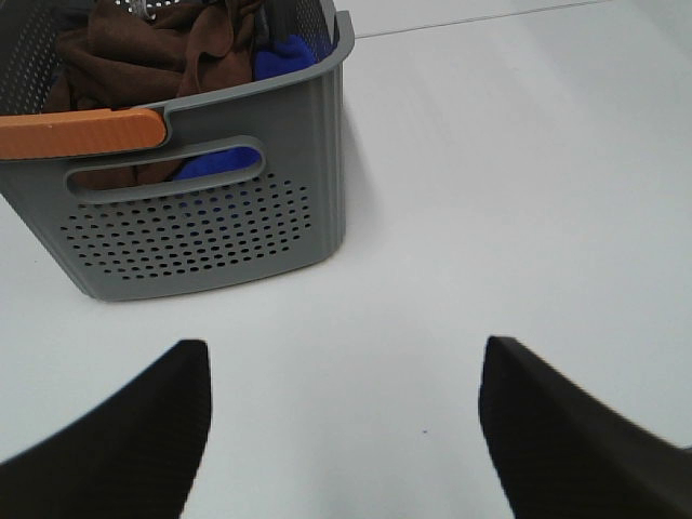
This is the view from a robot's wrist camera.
farther target (the basket located at (215, 215), the blue cloth located at (283, 54)): the blue cloth
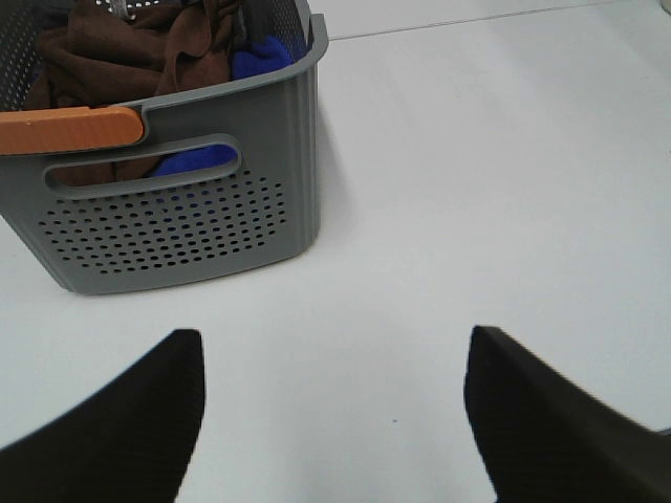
farther target (the orange grip located at (68, 131), the surface at (435, 408)): the surface at (435, 408)
